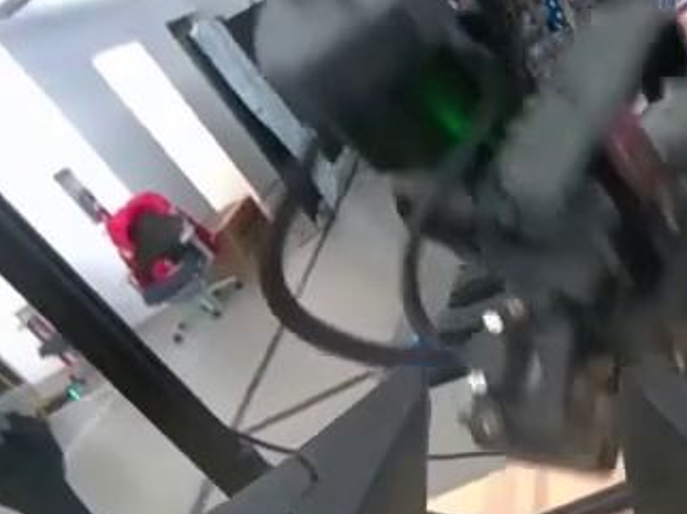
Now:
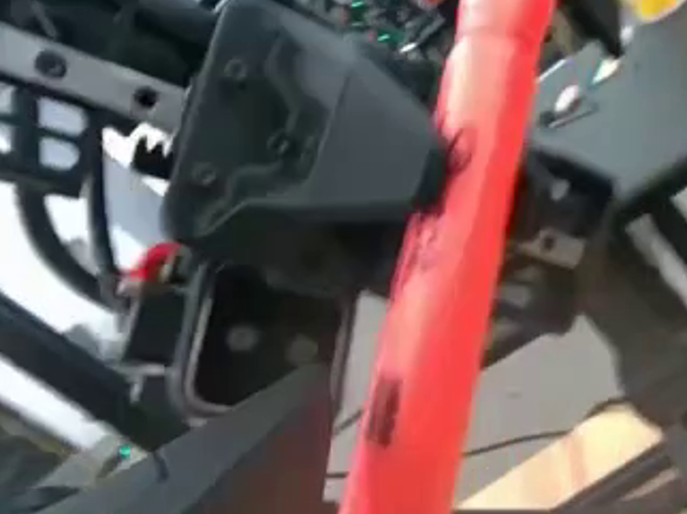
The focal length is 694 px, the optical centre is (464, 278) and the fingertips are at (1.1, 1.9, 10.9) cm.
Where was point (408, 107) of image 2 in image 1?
[574, 120]
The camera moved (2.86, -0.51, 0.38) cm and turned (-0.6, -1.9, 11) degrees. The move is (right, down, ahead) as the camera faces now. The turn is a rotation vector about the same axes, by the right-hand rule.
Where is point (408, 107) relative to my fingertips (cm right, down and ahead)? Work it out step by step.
In image 1: (574, 120)
Lens distortion: small
Without the rotation = (574, 120) rotated by (0.6, 1.9, -11) degrees = (565, 91)
Disparity in x = 565 - 408 = 157 px
Pixels from centre = 565 - 464 = 101 px
Depth = (focal length * move right - pixels from centre * move ahead) / disparity = (694 * 2.86 - 101 * 0.38) / 157 = (1984.84 - 38.38) / 157 = 1946.46 / 157 = 12.4 cm
Right of the camera = (x - centre x) * depth / focal length = (408 - 464) * 12.4 / 694 = -1.0 cm
Down from the camera = (y - centre y) * depth / focal length = (107 - 278) * 12.4 / 694 = -3.1 cm
From the fingertips = (right, down, depth) - fingertips = (-1.0, -3.1, 12.4) - (1.1, 1.9, 10.9) = (-2.1, -5.0, 1.5) cm
Is that point where the fingertips would close? no
